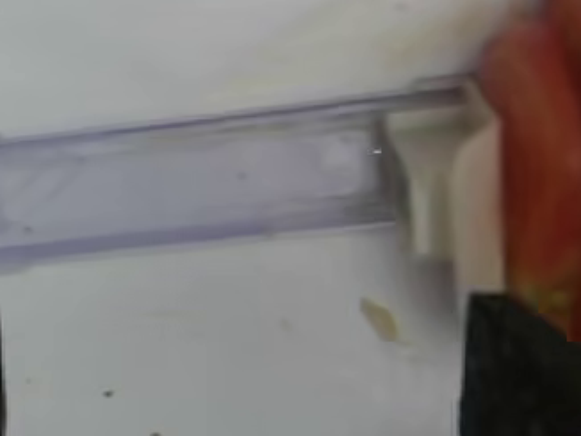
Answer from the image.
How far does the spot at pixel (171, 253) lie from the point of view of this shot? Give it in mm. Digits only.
231
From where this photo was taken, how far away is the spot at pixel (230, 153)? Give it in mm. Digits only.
219
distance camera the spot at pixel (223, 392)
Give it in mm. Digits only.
247
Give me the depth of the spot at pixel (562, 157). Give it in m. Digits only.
0.156
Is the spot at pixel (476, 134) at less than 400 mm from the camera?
Yep.
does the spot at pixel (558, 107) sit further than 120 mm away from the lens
Yep.
